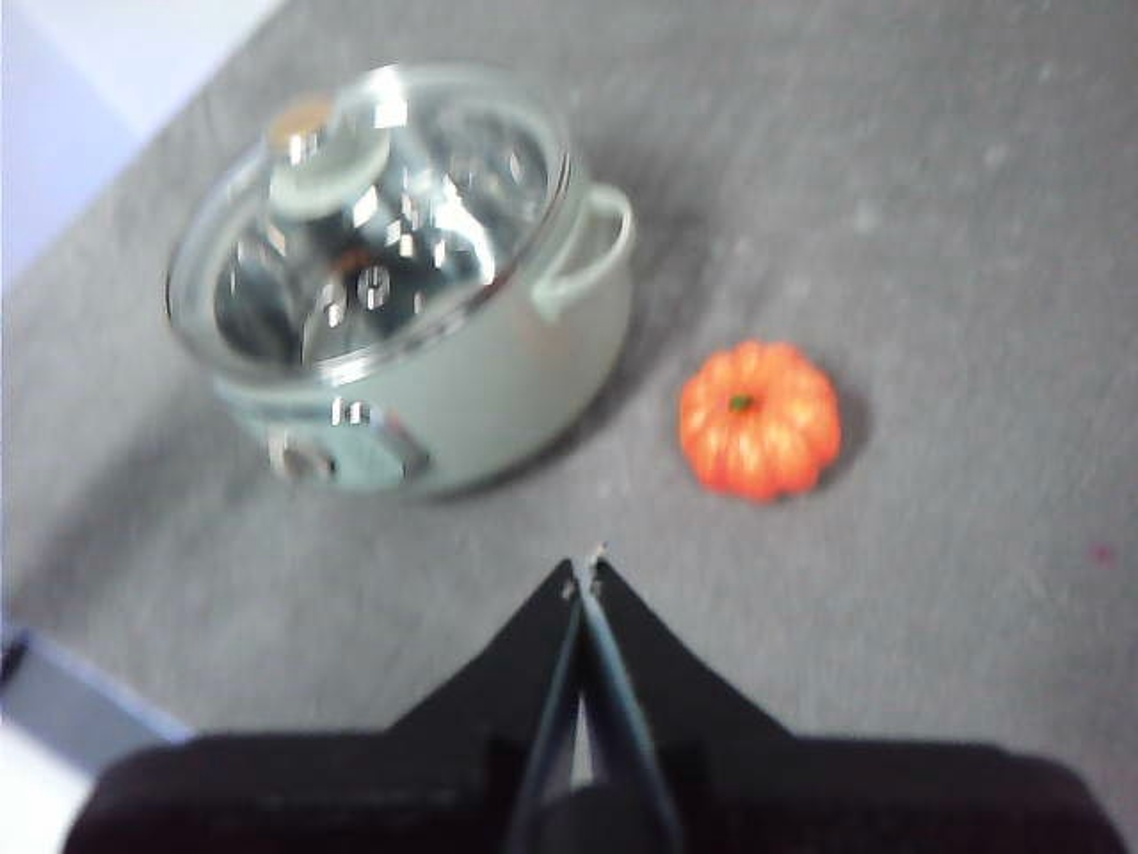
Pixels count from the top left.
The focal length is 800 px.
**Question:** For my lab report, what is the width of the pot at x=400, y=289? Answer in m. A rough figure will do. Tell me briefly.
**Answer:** The estimated width of the pot at x=400, y=289 is 0.22 meters.

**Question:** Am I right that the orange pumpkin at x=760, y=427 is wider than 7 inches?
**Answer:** no

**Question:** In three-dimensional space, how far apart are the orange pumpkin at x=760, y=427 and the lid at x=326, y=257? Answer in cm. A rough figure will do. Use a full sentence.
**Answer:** A straight line from the orange pumpkin at x=760, y=427 to the lid at x=326, y=257 would be 31 centimeters long.

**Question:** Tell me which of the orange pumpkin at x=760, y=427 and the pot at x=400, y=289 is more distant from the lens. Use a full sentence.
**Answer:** Between the orange pumpkin at x=760, y=427 and the pot at x=400, y=289, the greater distance from the camera belongs to the pot.

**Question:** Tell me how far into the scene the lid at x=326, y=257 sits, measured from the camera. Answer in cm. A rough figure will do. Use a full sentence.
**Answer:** In this image, the depth of the lid at x=326, y=257 is roughly 53 centimeters.

